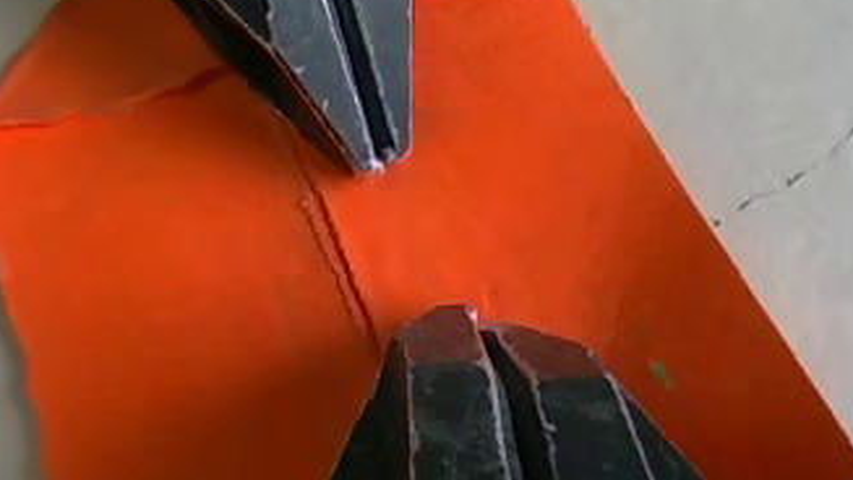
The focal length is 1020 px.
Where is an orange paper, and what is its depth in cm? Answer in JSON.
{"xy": [209, 290], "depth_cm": 10.9}
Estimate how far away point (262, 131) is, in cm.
12.0
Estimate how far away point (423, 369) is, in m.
0.081
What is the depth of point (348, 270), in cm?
11.0
